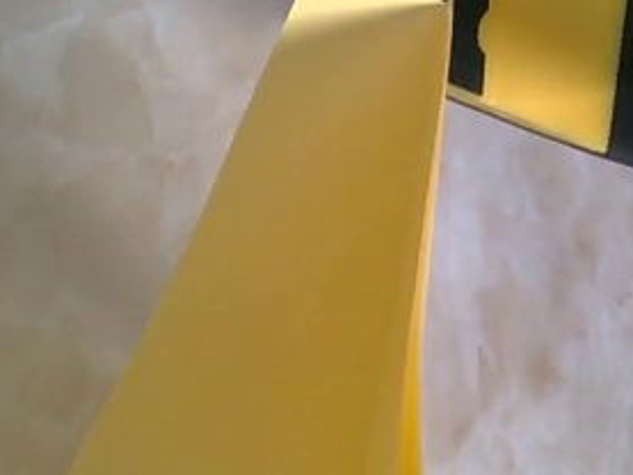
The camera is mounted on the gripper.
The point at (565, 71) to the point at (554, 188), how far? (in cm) 17.8 cm
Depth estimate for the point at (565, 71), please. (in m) Close to 0.176 m.
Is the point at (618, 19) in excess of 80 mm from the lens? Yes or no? yes
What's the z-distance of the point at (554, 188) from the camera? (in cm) The point at (554, 188) sits about 34.8 cm away.
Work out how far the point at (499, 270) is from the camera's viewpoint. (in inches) 12.0 in.
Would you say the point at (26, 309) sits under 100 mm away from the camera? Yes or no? no
